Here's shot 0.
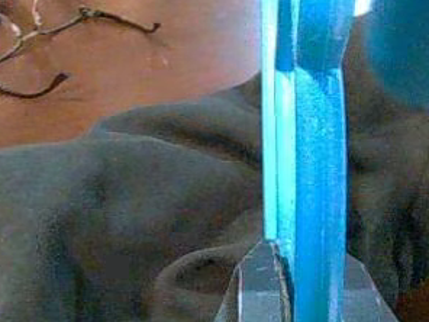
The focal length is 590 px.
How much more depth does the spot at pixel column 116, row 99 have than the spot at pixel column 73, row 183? 22.5 cm
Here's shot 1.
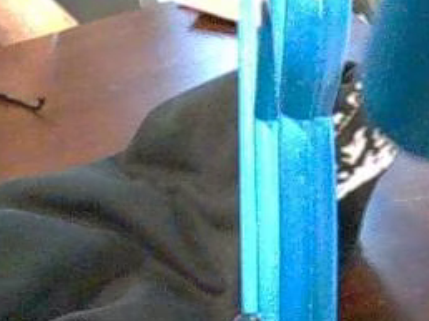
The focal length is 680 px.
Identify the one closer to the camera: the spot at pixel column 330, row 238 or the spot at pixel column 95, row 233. the spot at pixel column 330, row 238
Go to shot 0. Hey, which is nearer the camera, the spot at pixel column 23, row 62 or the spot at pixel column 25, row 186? the spot at pixel column 25, row 186
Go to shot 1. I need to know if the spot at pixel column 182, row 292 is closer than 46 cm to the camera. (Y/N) Y
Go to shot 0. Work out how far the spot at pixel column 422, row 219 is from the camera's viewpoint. 21.7 cm
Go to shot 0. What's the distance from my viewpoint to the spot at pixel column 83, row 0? 61.0 cm
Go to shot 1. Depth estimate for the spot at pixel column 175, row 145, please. 32.2 cm
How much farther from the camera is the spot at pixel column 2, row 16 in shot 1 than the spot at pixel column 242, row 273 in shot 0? 64.7 cm
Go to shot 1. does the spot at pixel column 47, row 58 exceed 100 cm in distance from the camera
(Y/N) N
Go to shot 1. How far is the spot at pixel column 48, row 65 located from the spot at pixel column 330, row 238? 60.1 cm
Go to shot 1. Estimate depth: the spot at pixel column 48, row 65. 63.6 cm
